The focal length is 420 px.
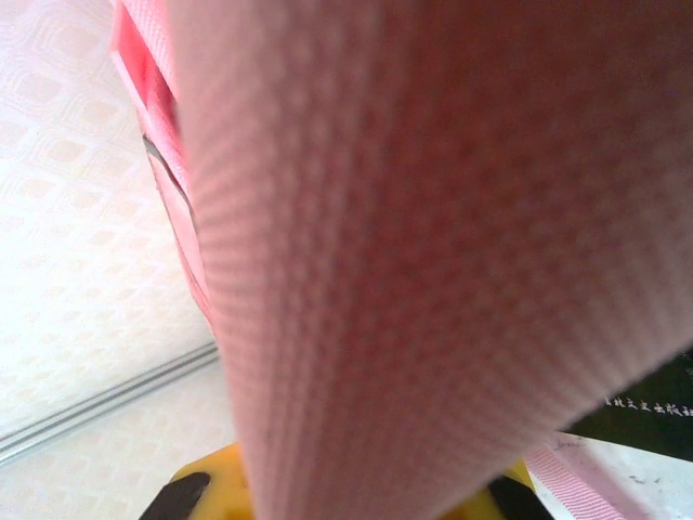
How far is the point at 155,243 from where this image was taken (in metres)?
0.538

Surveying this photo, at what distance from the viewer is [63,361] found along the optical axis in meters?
0.619

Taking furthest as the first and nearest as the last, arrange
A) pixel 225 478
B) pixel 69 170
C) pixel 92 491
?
pixel 92 491 → pixel 69 170 → pixel 225 478

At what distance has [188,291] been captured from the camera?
668 millimetres

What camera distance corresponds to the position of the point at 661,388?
99 millimetres

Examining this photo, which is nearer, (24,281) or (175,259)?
(24,281)

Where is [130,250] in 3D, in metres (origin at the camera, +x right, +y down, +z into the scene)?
(-0.271, -0.012, 0.522)

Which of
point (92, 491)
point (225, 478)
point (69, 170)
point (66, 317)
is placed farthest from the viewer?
point (92, 491)

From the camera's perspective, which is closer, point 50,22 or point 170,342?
point 50,22

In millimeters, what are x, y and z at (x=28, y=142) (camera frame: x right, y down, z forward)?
(-269, -99, 352)

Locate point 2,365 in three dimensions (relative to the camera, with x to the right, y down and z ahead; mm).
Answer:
(-454, 138, 549)

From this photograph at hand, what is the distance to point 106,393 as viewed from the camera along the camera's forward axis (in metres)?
0.769

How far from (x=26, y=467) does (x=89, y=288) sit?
16.63 inches

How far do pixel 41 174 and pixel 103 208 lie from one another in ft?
0.244

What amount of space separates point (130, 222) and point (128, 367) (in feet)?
1.243

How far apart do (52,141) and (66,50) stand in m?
0.085

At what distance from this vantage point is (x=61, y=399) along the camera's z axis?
70.1cm

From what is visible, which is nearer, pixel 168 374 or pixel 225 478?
pixel 225 478

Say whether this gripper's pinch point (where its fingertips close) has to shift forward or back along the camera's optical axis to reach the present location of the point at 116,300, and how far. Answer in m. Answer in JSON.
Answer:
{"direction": "forward", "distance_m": 0.488}

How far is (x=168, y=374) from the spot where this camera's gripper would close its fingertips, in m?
0.827

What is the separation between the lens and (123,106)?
0.378 metres

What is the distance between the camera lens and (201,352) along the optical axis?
852mm

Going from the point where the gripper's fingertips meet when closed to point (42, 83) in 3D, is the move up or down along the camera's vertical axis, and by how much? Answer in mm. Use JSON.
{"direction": "up", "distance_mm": 172}

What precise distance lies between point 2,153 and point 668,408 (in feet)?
1.495

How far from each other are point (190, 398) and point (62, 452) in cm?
22.1

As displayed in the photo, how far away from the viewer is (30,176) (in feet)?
1.232

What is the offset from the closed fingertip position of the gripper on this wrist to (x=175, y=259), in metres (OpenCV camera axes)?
(-0.241, -0.036, 0.494)
